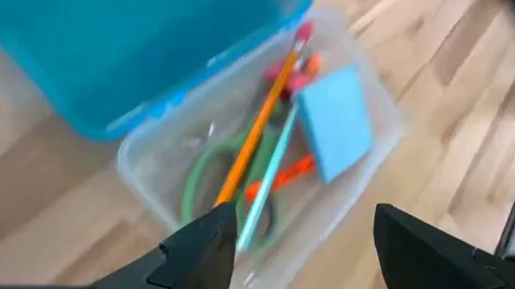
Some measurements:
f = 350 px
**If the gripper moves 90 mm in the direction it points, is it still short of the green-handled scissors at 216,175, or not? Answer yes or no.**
Yes

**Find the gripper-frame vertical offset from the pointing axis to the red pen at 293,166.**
Down: 48 mm

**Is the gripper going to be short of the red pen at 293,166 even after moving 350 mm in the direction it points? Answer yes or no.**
No

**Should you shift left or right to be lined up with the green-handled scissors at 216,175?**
Left

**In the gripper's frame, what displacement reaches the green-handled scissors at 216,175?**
Left: 58 mm / down: 42 mm / forward: 140 mm

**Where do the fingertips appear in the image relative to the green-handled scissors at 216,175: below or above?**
Below

